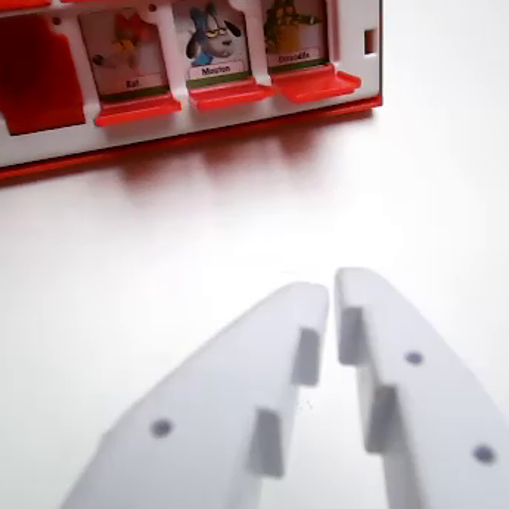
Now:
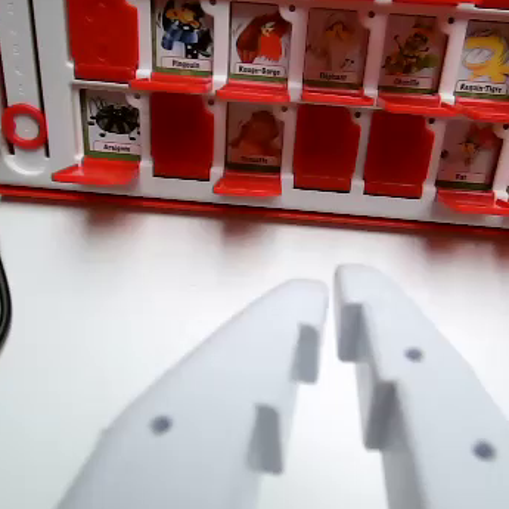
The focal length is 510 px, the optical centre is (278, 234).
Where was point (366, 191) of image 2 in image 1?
[12, 131]
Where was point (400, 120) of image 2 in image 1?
[10, 28]
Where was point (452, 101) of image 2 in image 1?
out of view
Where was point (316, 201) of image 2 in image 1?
out of view
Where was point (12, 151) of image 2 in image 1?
out of view
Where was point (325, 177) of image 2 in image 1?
out of view
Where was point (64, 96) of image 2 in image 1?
out of view
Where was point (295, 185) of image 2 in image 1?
out of view
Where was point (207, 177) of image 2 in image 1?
out of view
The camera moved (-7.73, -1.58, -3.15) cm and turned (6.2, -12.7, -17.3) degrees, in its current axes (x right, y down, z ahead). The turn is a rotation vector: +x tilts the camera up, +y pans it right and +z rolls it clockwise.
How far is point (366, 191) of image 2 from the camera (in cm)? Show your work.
Same point in image 1: (12, 131)
Lens distortion: small
With the camera's turn undone = (12, 131) rotated by (-6.2, 12.7, 17.3) degrees = (175, 142)
Disparity in x = 175 - 366 = -191 px
Pixels from centre = 175 - 278 = -103 px
Depth = (focal length · move right - pixels from centre · move ahead) / disparity = (510 · (-7.73) - (-103) · (-3.15)) / (-191) = (-3942.3 - 324.45) / (-191) = -4266.75 / (-191) = 22.3 cm
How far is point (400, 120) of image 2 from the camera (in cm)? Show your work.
Same point in image 1: (10, 28)
Lens distortion: small
With the camera's turn undone = (10, 28) rotated by (-6.2, 12.7, 17.3) degrees = (203, 55)
Disparity in x = 203 - 400 = -197 px
Pixels from centre = 203 - 278 = -75 px
Depth = (focal length · move right - pixels from centre · move ahead) / disparity = (510 · (-7.73) - (-75) · (-3.15)) / (-197) = (-3942.3 - 236.25) / (-197) = -4178.55 / (-197) = 21.2 cm
